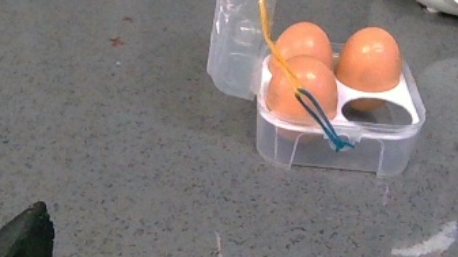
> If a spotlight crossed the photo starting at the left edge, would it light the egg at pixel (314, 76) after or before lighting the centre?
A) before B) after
B) after
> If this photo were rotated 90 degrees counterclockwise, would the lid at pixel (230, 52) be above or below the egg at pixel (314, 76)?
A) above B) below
B) below
